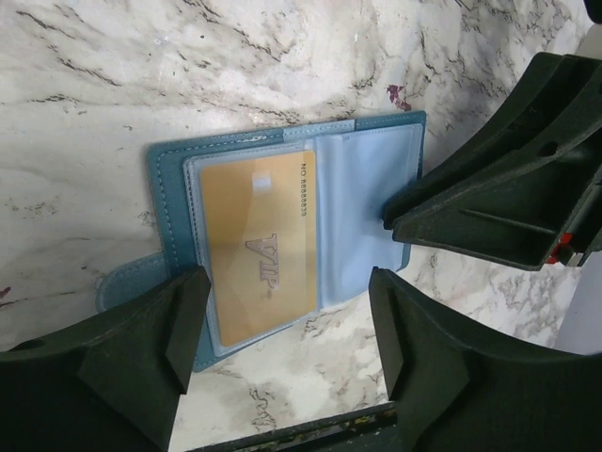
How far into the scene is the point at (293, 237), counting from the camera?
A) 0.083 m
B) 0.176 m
B
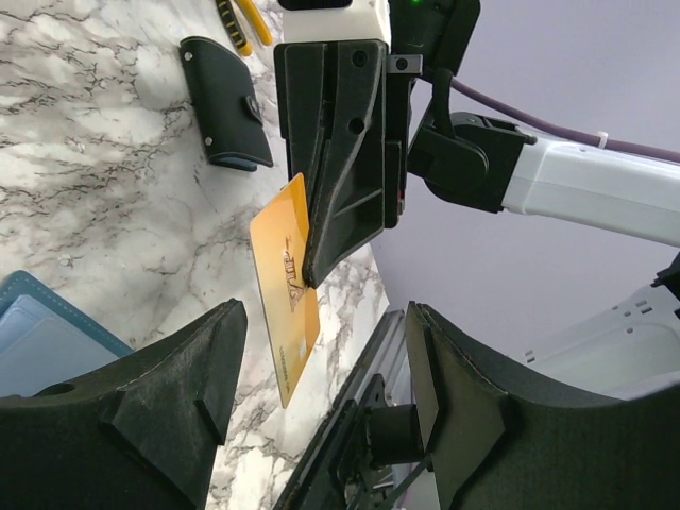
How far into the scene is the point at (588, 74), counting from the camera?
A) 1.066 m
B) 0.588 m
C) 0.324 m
B
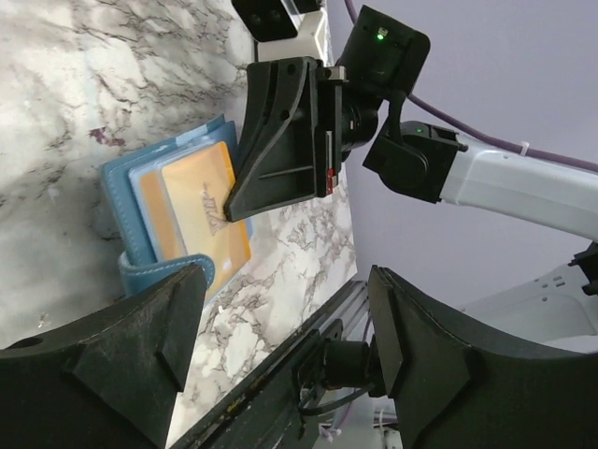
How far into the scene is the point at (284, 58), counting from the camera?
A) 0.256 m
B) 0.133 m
A
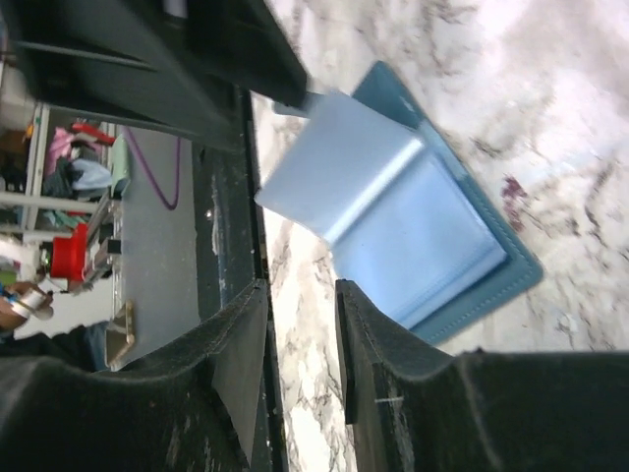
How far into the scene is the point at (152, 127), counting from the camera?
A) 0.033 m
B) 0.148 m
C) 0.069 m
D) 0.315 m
B
